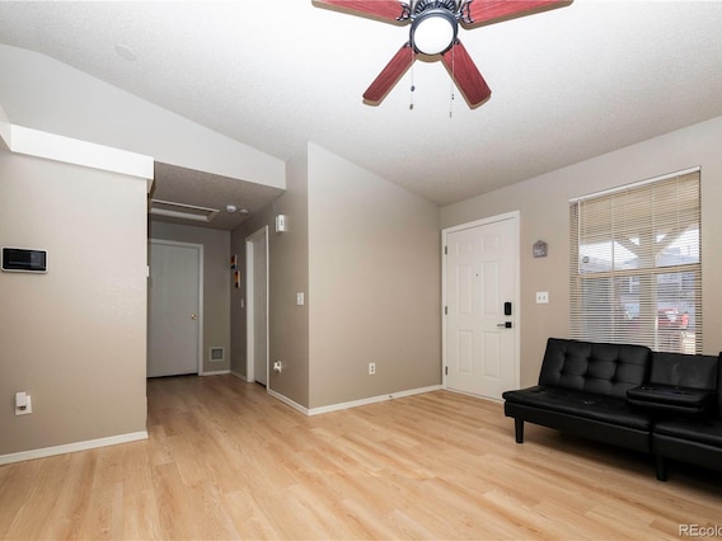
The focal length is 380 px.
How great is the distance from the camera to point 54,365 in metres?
2.83

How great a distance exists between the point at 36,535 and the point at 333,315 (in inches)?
104

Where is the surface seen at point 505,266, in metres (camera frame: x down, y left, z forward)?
(-0.05, -1.59, 4.24)

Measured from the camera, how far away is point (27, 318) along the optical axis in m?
2.76

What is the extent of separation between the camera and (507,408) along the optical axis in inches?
123

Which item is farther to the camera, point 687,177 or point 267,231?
point 267,231

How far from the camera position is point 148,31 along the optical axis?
2.67 meters

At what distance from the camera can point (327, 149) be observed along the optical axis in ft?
13.2

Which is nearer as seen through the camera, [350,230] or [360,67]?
[360,67]

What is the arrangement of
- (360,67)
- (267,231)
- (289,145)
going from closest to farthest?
(360,67)
(289,145)
(267,231)

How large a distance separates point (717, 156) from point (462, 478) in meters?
2.94

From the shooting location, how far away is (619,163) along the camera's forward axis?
11.0 feet

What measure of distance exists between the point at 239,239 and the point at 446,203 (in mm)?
3226

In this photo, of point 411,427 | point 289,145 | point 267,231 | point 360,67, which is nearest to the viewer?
point 360,67

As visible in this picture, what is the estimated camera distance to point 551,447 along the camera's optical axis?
116 inches

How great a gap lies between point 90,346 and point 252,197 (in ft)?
7.78

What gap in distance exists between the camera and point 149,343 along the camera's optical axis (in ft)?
18.4

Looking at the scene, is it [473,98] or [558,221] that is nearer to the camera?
[473,98]

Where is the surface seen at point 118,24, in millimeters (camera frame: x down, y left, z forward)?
(-1732, 1707, 2648)

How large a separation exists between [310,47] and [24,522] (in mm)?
3257

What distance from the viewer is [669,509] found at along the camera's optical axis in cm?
207

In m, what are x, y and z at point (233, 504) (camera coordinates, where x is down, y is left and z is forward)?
(1.31, 0.72, 2.12)

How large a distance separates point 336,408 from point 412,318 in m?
1.42
